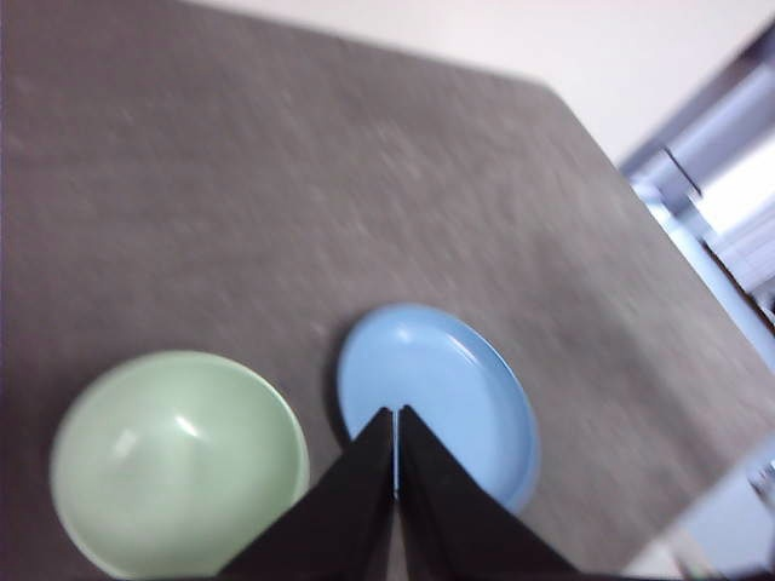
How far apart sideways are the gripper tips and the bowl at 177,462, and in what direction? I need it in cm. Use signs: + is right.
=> -14.4
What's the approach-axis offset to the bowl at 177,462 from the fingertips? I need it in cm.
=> 19.2
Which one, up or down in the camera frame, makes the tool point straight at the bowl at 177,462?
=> down
